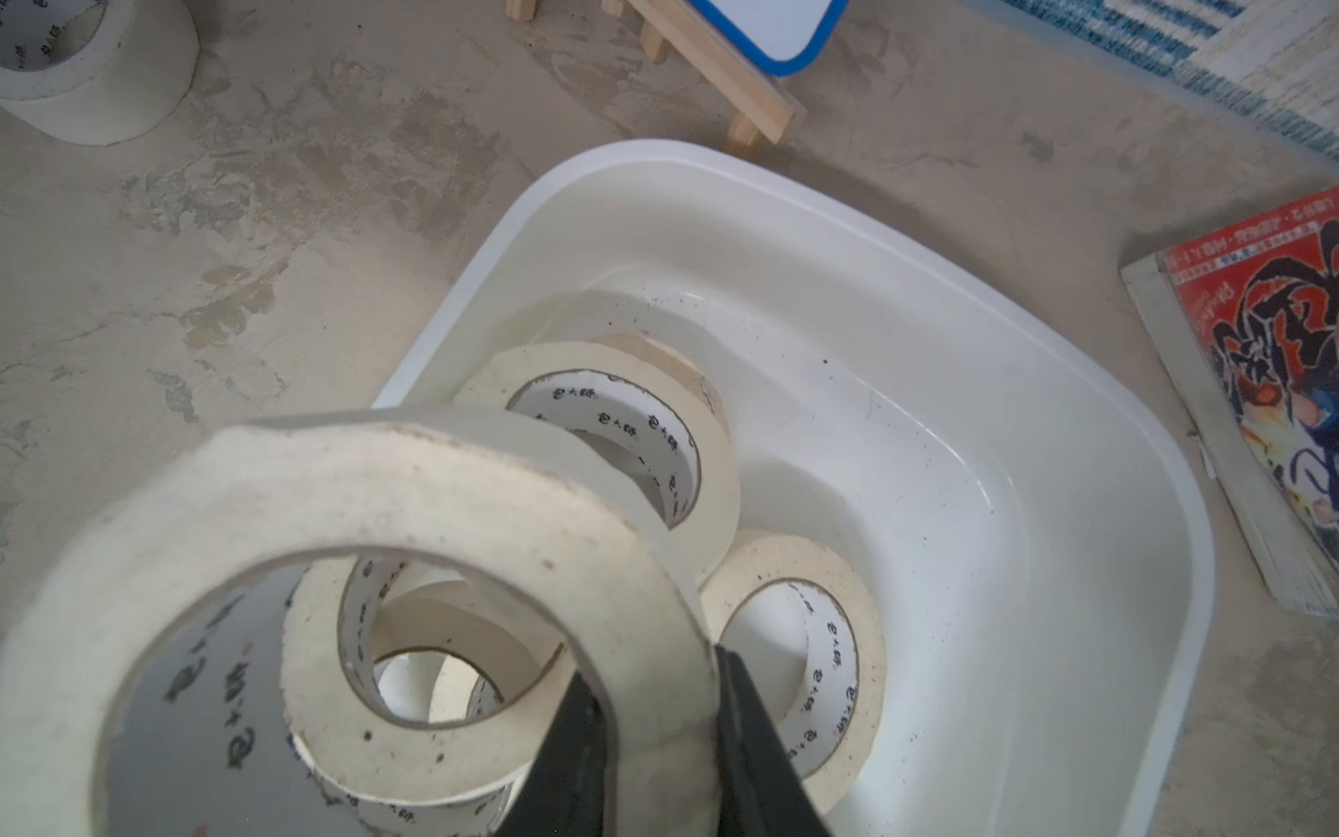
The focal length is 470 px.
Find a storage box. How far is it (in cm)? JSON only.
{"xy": [979, 449], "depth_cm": 27.5}
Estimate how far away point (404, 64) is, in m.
0.316
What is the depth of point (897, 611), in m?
0.273
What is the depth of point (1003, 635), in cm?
26.2
